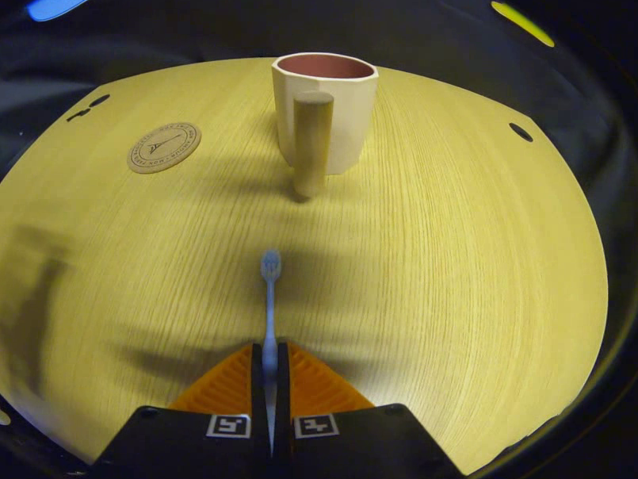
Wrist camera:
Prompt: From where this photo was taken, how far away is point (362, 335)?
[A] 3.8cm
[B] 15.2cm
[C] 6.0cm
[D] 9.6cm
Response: [B] 15.2cm

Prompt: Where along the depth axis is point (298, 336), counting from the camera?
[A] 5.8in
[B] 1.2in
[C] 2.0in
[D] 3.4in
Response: [A] 5.8in

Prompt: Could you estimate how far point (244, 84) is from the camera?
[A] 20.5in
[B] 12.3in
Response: [B] 12.3in

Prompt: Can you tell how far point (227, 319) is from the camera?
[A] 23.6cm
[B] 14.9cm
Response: [B] 14.9cm

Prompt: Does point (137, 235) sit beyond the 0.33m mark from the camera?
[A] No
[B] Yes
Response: [A] No

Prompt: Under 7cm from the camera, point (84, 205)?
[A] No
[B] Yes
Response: [A] No

